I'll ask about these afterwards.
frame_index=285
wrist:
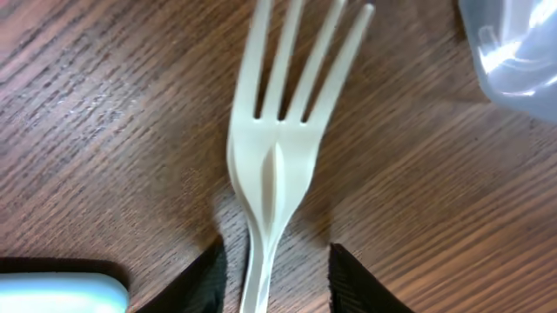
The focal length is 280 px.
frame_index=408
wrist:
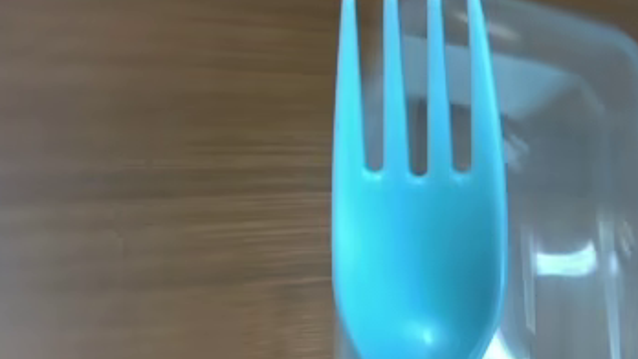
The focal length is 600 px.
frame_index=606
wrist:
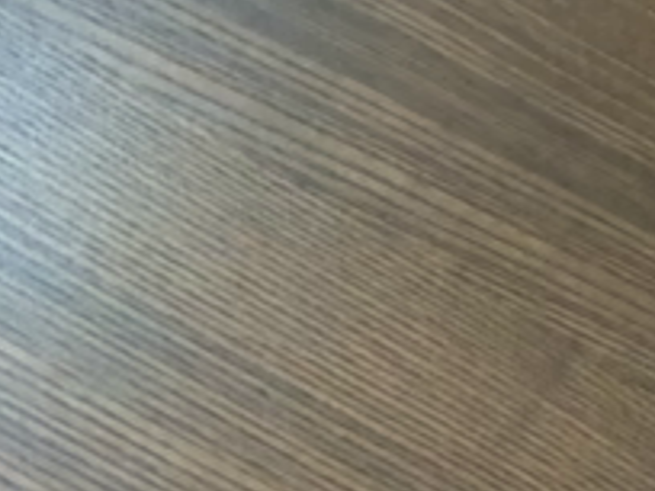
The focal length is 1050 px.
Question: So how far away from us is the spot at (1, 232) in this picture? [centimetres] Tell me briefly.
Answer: Roughly 24.4 cm.

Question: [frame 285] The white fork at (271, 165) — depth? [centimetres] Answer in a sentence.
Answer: It's about 8.0 cm away.

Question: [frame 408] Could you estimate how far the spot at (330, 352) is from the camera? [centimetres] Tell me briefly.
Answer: Approximately 29.4 cm.

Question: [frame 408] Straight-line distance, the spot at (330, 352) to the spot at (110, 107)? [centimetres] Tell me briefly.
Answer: Estimated: 15.7 cm.

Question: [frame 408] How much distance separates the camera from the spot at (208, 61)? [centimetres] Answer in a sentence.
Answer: The camera is 31.9 cm from the spot at (208, 61).

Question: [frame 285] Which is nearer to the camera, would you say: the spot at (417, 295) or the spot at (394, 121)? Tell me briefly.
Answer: Looks like the spot at (394, 121).

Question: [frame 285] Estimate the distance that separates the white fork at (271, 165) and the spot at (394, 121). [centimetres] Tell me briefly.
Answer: About 4.0 cm.

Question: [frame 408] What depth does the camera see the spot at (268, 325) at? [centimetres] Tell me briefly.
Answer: 29.1 cm or so.

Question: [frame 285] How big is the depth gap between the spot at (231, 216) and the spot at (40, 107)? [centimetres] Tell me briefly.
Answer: Approximately 2.2 cm.

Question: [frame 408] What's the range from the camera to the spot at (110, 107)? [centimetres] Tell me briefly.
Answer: Close to 30.1 cm.

